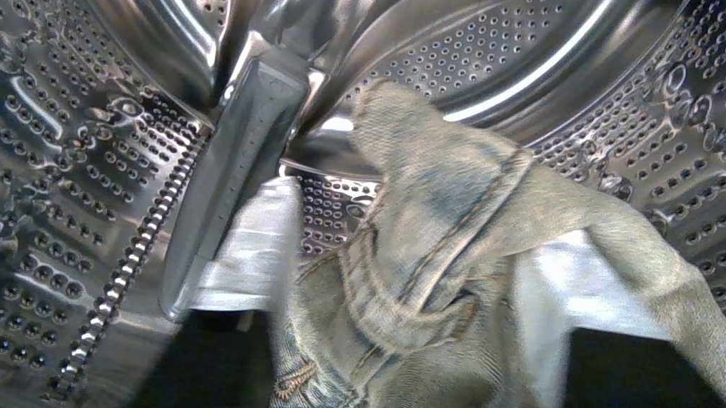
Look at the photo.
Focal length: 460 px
the surface at x=171, y=5 distance from viewpoint (millimeters): 468
the surface at x=291, y=46 → the surface at x=335, y=118 length (millimeters): 96
the surface at x=335, y=118 depth value (millimeters): 547
more distant: the surface at x=290, y=42 or the surface at x=103, y=63: surface at x=290, y=42
distance between the surface at x=171, y=5 and the surface at x=103, y=63 (millimeters): 102
direct distance the surface at x=633, y=58–the surface at x=207, y=159 (millimeters): 419
lens-to-surface at x=291, y=46 distance (millimeters): 517
